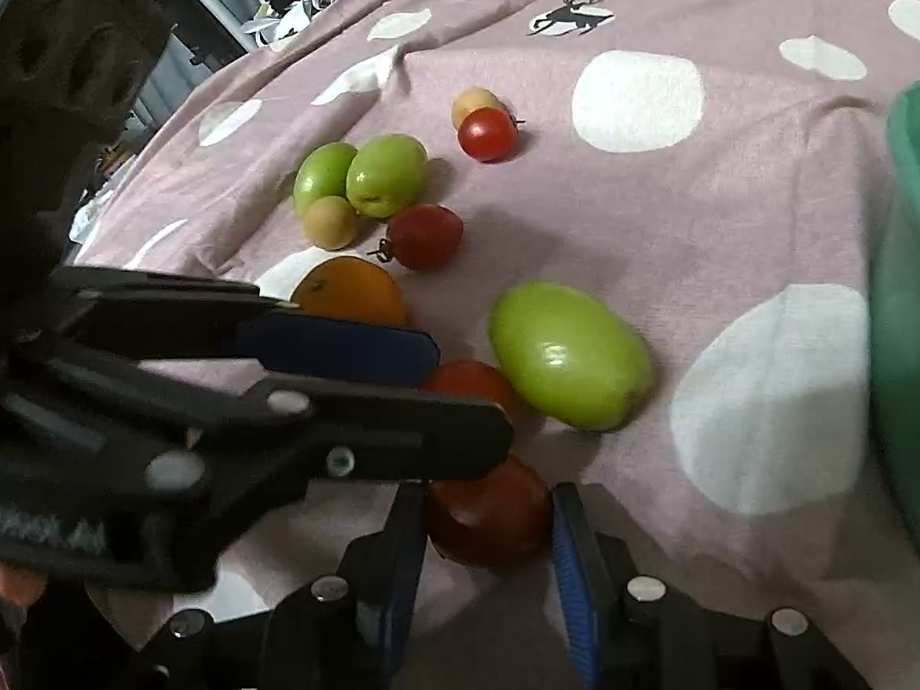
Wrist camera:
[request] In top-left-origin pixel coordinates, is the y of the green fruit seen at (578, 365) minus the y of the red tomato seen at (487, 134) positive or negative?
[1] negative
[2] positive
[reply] [2] positive
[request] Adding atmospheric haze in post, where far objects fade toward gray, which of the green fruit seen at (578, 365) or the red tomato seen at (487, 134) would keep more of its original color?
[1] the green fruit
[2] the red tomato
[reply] [1] the green fruit
